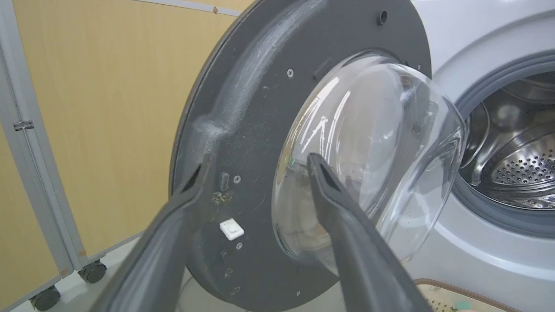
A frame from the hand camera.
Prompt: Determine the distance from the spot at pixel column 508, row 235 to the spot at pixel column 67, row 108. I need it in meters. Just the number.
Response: 0.994

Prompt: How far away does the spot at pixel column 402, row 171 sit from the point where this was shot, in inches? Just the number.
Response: 10.5

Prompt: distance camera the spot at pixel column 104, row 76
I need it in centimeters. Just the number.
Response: 54.3

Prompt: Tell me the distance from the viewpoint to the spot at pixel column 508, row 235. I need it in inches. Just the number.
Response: 18.6

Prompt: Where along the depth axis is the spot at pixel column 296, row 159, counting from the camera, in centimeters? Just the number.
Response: 24.0

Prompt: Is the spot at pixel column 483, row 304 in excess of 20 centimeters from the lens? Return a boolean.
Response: true

